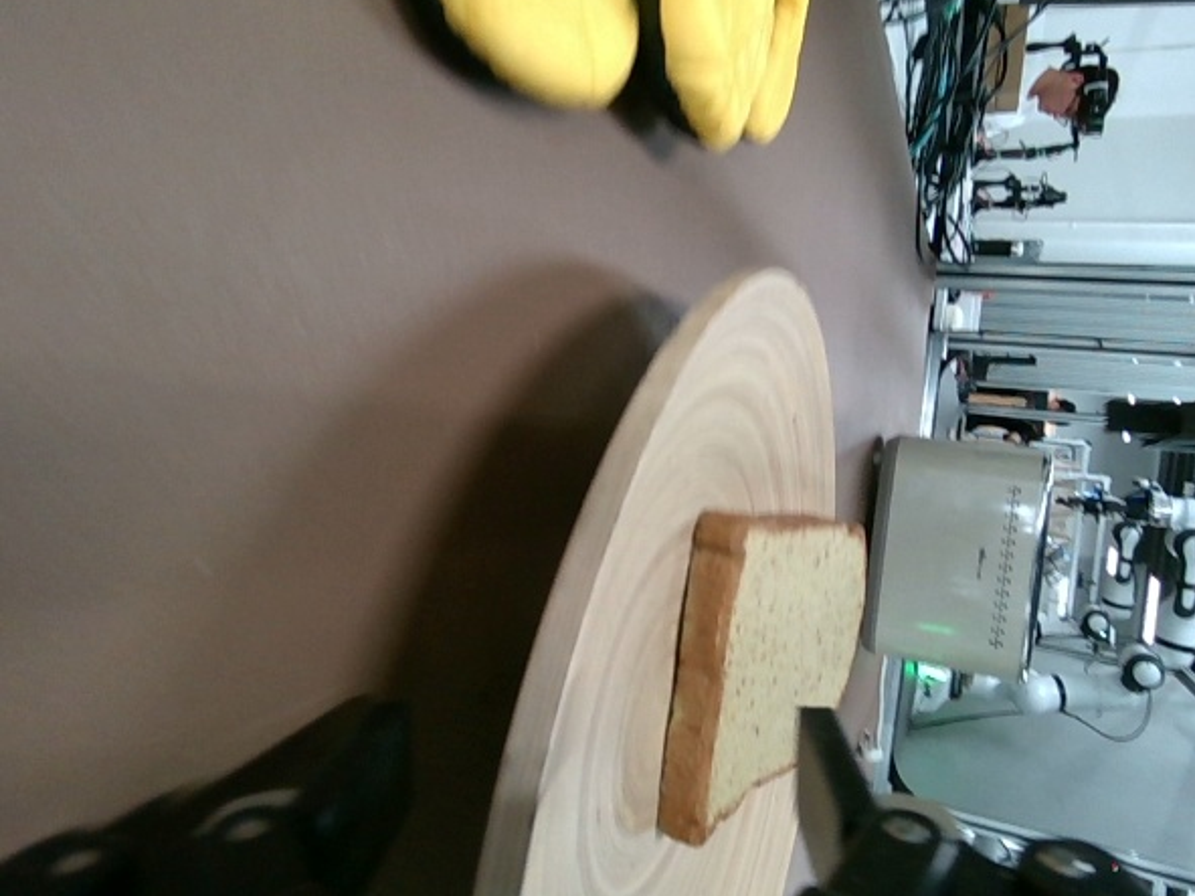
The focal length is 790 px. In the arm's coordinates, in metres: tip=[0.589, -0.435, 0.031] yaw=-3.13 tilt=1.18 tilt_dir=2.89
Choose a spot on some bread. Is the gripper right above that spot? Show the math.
Bread: pixel (775, 583)
Going straight down, the gripper lands at: (468, 692)
Offset right in the picture ~ 0.125 m
Offset up in the picture ~ -0.029 m (measured parallel to the ground, though from here the point appears above the landing spot)
Picture right, in the arm's axes = (cos(yaw), sin(yaw)) = (cos(-3.13), sin(-3.13)) = (-1.000, -0.012)
Picture up, in the arm's axes = (-sin(yaw), cos(yaw)) = (0.012, -1.000)
Move = offset right * picture right + offset up * picture up = 0.125 * (-1.000, -0.012) + (-0.029) * (0.012, -1.000) = (-0.125, 0.028) m
New position = tip + move = (0.589, -0.435) + (-0.125, 0.028) = (0.464, -0.407) m
Length of the move = sqrt((-0.125)**2 + 0.028**2) = 0.128 m
Lined up (within 0.02 m)? 0.128 >= 0.02, so no
